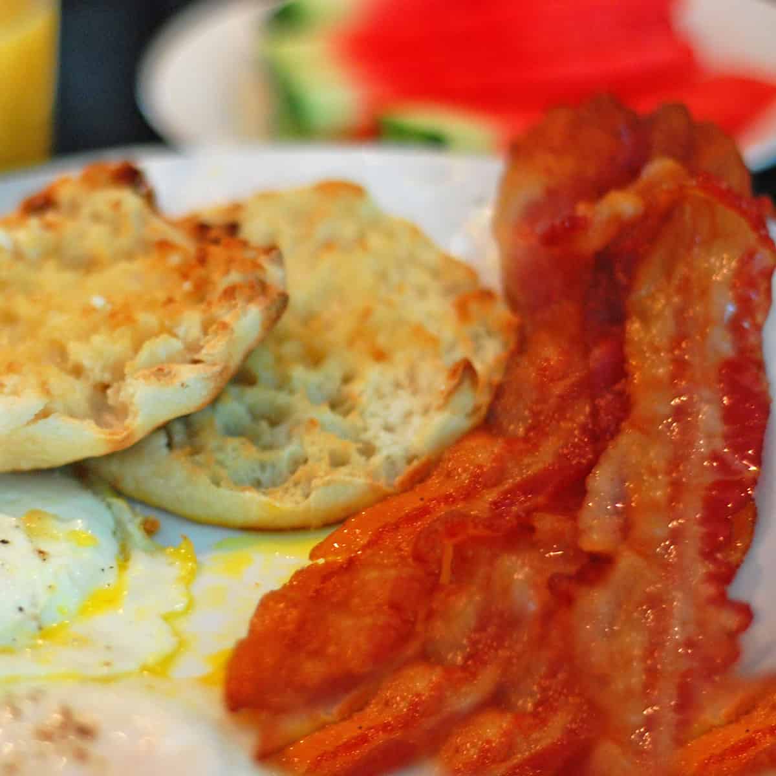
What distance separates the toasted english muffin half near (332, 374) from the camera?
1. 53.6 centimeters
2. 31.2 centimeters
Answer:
2.
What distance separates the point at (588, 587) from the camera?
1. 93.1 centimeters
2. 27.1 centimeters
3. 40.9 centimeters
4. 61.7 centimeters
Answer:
2.
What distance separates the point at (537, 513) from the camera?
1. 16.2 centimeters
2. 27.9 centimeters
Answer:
2.
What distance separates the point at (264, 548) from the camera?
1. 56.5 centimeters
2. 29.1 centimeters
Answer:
2.
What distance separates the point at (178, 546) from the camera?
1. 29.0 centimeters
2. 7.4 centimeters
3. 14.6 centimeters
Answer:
1.
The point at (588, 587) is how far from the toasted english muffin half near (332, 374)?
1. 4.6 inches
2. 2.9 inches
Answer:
2.
